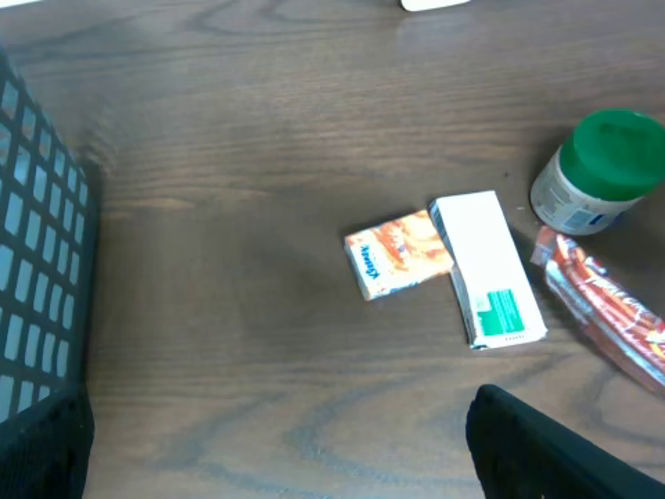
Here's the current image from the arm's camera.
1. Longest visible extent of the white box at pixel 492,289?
Roughly 4.9 inches
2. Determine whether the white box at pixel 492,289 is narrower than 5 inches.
Yes
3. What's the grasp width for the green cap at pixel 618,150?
Roughly 2.6 inches
